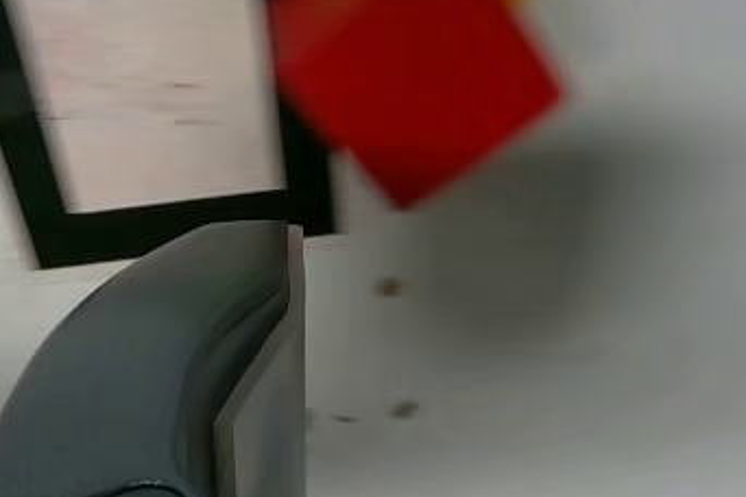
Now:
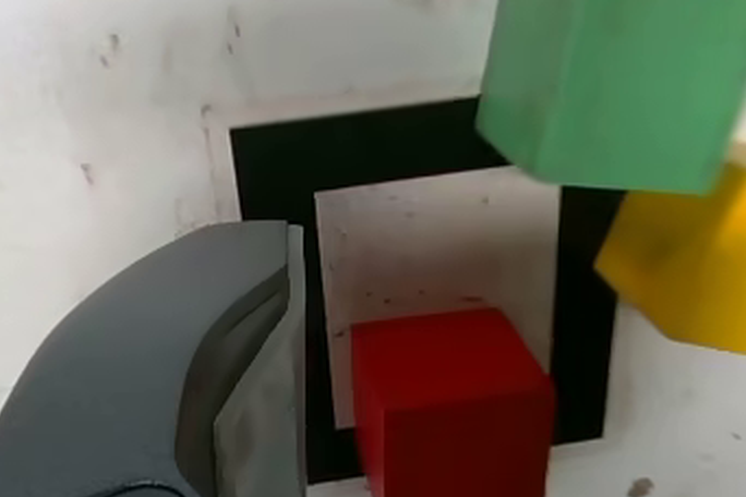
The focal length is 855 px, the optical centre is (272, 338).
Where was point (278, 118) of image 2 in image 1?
out of view
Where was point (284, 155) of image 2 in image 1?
out of view
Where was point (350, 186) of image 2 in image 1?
out of view
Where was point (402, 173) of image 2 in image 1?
out of view
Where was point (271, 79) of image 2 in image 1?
out of view
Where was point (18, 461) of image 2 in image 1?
on the gripper
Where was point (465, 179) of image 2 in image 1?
out of view
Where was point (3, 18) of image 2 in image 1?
out of view
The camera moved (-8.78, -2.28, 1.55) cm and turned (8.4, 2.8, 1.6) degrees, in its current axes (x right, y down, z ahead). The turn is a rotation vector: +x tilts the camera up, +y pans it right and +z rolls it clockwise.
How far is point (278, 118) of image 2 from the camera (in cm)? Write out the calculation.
In image 1: out of view, so can't triangulate
Estimated depth ≈ 18.8 cm
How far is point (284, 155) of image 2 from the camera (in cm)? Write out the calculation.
In image 1: out of view, so can't triangulate
Estimated depth ≈ 19.3 cm
